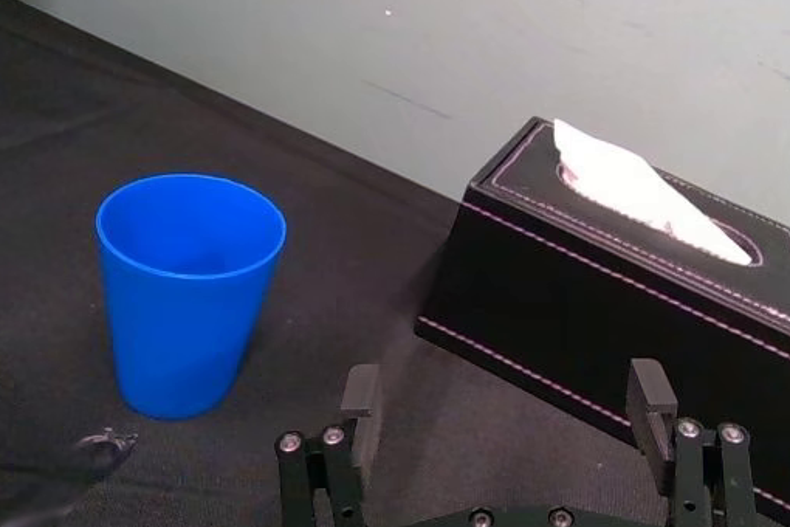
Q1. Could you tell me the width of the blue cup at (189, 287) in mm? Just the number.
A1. 56

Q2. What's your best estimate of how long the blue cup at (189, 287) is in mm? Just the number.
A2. 95

